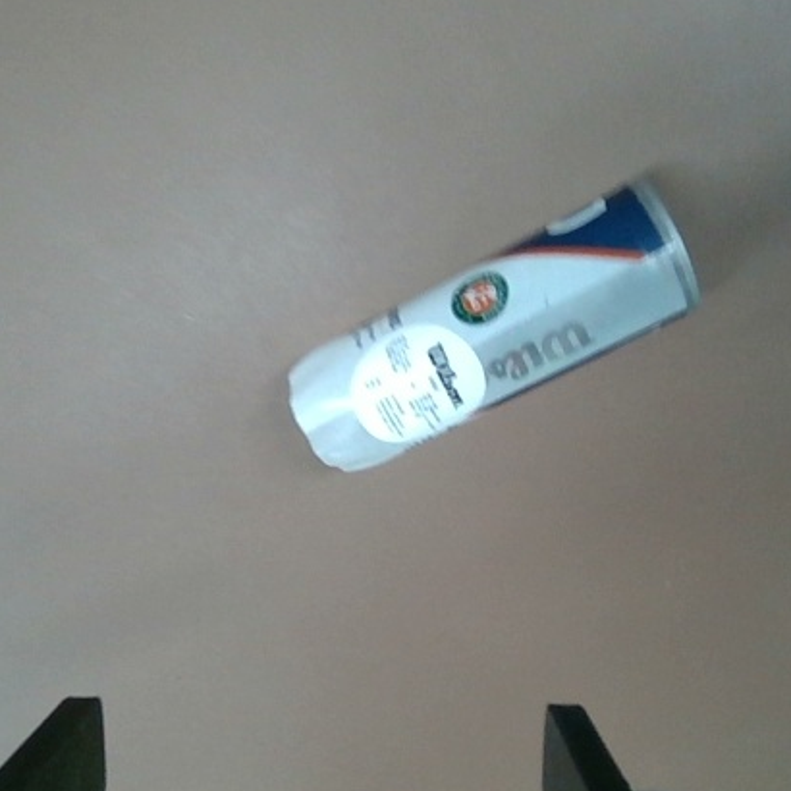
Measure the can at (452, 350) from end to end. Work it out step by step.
Physical span: about 21.1 cm
Endpoints: (300, 427), (679, 236)
Span in pixels = sqrt((679 - 300)^2 + (427 - 236)^2) = 424 px
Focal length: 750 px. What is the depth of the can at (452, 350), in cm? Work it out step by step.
Distance = focal length * physical span / span in pixels = 750 * 21.1 / 424 = 37.3 cm
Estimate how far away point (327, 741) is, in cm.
56.6
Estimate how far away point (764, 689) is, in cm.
50.4
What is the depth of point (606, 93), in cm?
39.2
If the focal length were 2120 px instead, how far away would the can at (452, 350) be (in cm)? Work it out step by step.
Distance = focal length * physical span / span in pixels = 2120 * 21.1 / 424 = 105.5 cm
